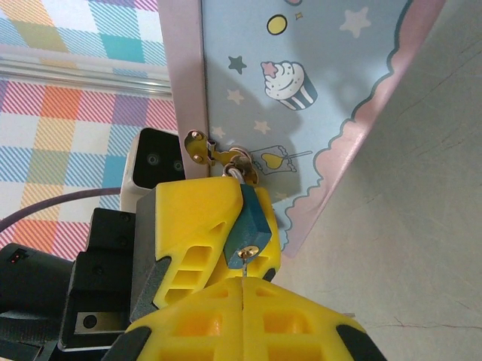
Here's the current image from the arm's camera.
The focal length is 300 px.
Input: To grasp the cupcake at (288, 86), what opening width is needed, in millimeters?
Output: ~15 millimeters.
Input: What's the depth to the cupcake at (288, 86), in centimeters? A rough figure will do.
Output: ~10 centimeters.
